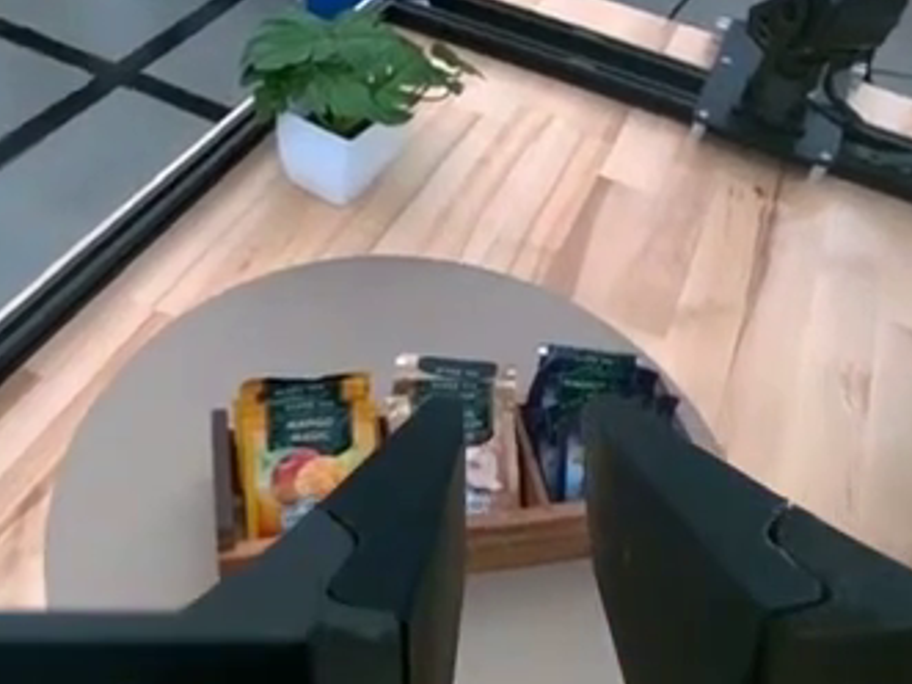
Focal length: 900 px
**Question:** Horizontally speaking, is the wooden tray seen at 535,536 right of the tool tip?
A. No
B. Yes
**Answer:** B

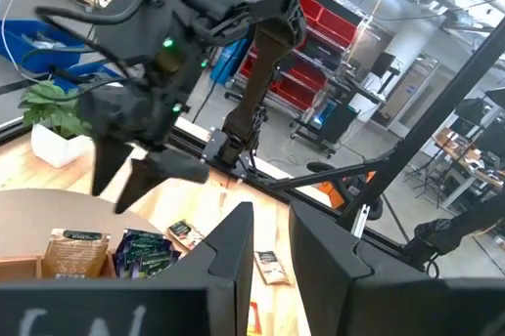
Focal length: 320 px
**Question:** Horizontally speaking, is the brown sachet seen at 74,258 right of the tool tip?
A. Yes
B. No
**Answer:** B

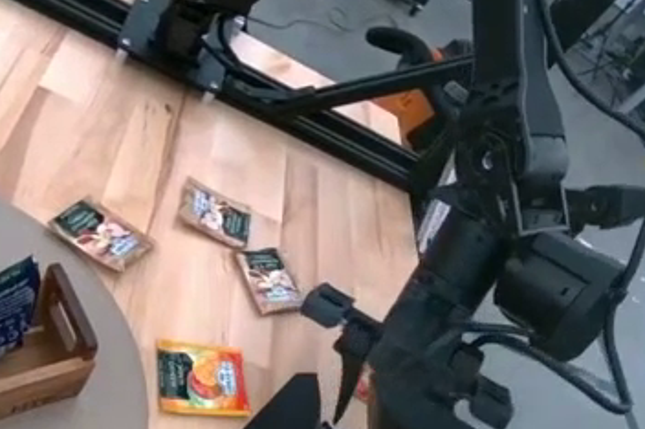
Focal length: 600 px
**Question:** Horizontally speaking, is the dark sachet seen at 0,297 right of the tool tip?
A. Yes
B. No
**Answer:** B

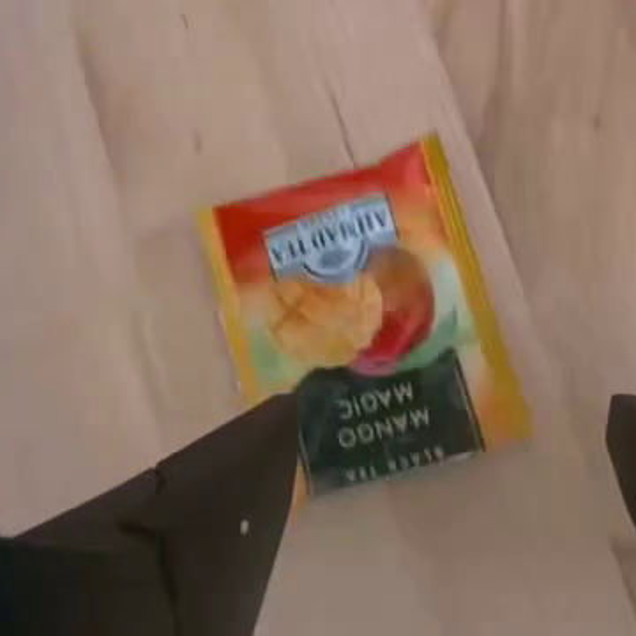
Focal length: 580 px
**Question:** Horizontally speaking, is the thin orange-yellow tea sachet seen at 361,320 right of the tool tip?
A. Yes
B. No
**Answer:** B

